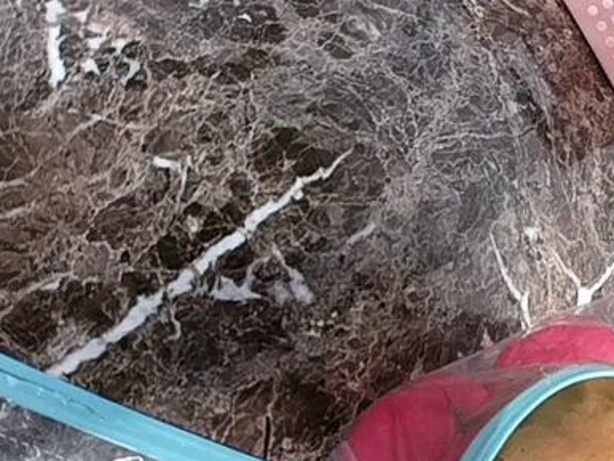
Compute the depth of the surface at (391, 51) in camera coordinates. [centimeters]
About 27.6cm.
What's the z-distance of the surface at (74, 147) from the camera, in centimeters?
About 18.6cm.
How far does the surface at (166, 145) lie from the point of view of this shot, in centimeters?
About 20.5cm.
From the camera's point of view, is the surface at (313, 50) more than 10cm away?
Yes.
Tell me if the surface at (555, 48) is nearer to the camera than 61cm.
Yes.
